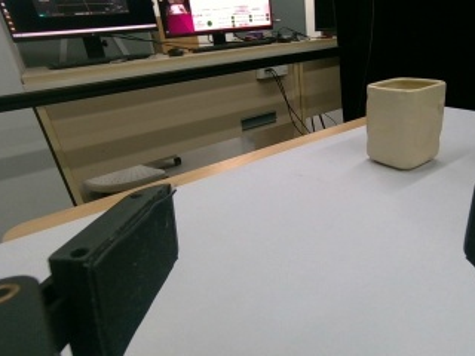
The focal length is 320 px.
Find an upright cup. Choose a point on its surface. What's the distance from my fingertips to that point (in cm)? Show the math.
Where the fingertips would meet: pixel (312, 199), depth ≈ 11.4 cm
Upright cup: pixel (404, 123), depth ≈ 40.2 cm
Forward = object depth - fingertip depth = 40.2 - 11.4 = 28.8 cm
Right of the fingertips ≈ 13.9 cm
Down from the fingertips ≈ -7.5 cm
Distance = sqrt(forward^2 + right^2 + down^2) = sqrt(28.8^2 + 13.9^2 + (-7.5)^2) = 32.8 cm
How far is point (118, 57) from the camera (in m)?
1.599
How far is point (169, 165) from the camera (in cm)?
223.6
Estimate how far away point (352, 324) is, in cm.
22.1
